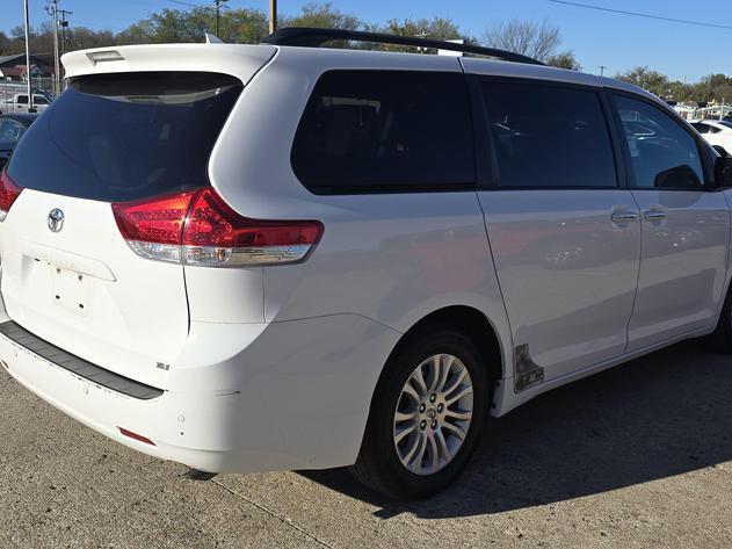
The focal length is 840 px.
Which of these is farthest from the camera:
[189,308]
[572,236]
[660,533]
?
[572,236]

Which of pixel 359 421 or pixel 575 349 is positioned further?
pixel 575 349

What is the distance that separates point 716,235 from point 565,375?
172cm

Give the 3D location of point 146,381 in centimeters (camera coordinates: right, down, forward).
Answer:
(-77, 37, 292)

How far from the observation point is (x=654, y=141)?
4.87 metres

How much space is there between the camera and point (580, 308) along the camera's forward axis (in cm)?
413

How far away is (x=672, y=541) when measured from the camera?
331 cm

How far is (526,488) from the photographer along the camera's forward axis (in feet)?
12.2

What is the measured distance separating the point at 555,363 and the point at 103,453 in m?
2.19

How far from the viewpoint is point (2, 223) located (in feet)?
12.0

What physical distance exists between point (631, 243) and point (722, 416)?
3.77 feet

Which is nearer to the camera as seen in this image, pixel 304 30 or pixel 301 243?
pixel 301 243

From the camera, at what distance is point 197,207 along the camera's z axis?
2.76 m

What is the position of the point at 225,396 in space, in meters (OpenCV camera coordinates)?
(-0.47, 0.41, 2.78)

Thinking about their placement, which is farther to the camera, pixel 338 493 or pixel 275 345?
pixel 338 493

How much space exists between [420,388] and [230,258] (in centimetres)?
108

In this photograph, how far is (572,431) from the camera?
4.42 meters

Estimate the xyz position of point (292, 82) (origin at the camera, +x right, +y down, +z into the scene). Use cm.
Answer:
(-27, -69, 303)

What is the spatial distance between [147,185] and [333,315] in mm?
796

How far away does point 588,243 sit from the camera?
4.09 m

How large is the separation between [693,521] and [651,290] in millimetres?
1523

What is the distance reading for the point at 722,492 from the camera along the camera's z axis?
12.3 ft

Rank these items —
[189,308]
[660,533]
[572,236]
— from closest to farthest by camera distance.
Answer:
[189,308] < [660,533] < [572,236]
